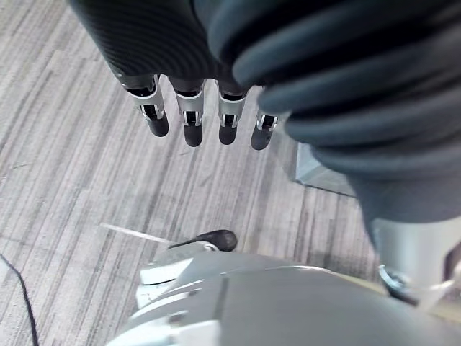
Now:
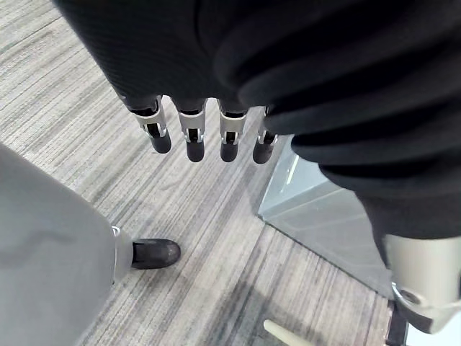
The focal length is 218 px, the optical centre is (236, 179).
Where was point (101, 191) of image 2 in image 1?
[152, 203]
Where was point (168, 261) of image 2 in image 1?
[229, 248]
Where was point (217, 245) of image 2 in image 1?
[266, 220]
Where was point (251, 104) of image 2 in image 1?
on the gripper
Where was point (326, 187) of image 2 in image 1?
hidden
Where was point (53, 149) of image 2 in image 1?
[98, 180]
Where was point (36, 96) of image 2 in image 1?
[64, 138]
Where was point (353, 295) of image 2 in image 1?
hidden
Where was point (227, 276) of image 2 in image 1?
[284, 244]
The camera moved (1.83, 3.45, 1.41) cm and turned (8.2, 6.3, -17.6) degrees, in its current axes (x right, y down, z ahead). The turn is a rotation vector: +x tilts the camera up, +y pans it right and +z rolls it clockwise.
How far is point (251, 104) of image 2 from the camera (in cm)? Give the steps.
Same point in image 1: it moves with the camera, so can't triangulate
Estimated depth: about 8.8 cm
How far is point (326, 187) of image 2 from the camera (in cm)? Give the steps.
Same point in image 1: hidden, so can't triangulate
Estimated depth: about 40.9 cm
